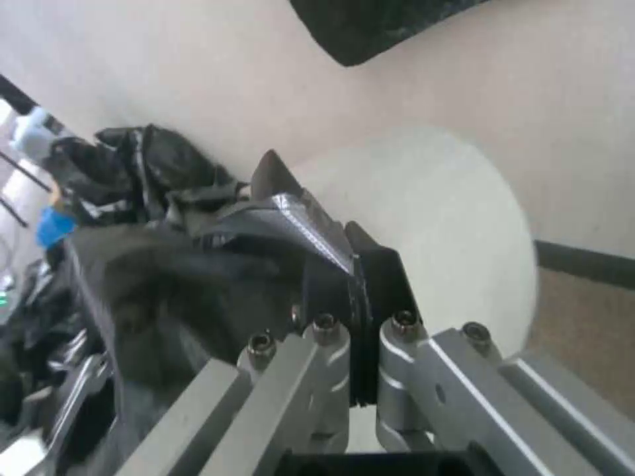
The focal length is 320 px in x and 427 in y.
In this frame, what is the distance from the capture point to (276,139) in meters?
0.69
